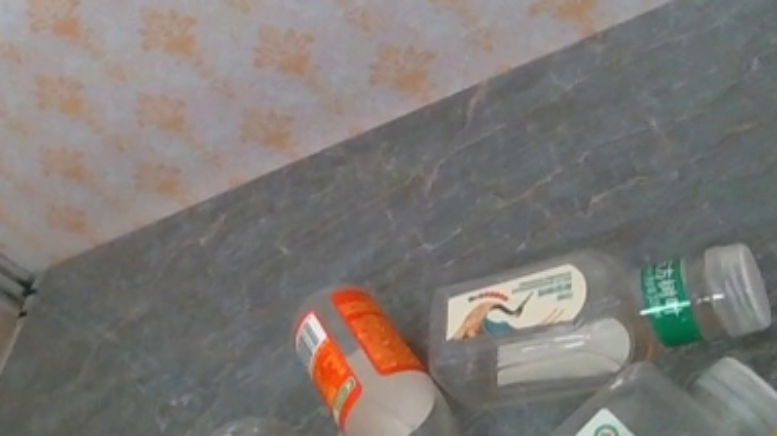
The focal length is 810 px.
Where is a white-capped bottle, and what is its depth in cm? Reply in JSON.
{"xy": [553, 328], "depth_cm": 38.5}
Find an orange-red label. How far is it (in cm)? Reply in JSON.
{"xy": [371, 323], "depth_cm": 46.7}
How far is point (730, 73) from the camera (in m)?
0.489
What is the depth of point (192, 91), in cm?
69.0
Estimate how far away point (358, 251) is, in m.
0.594
